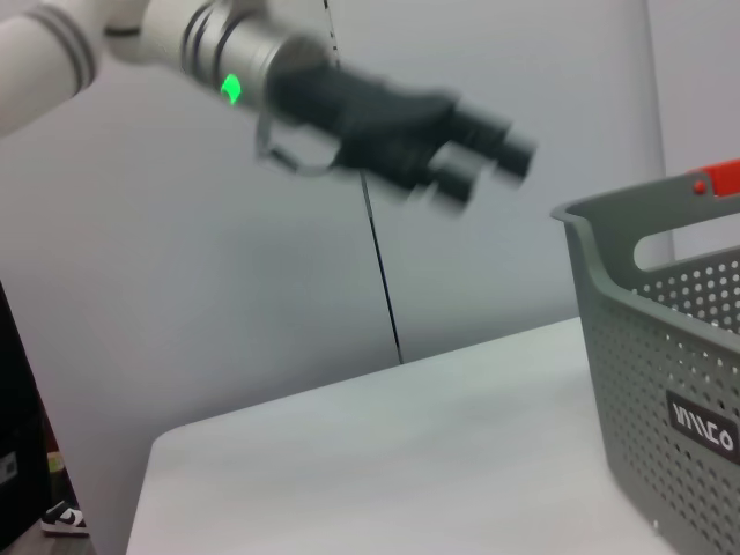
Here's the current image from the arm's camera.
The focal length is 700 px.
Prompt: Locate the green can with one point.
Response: The camera can't see the green can from here.

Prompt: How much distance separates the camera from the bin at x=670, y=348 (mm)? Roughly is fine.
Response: 348mm

